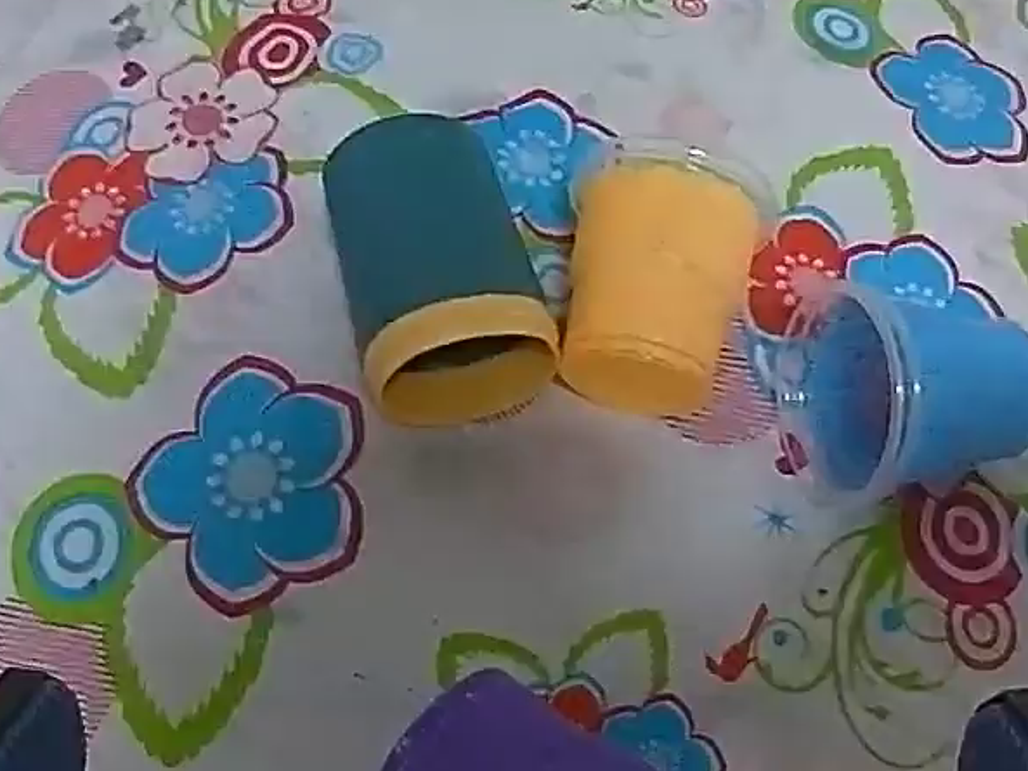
**Question:** If the orange cup near 673,219 slides left in the image, does the sideways gap between it and the blue cup near 895,390 get smaller?
**Answer:** No

**Question:** To blur out the orange cup near 673,219 for privacy, which half of the image should I blur, left or right?
**Answer:** Right

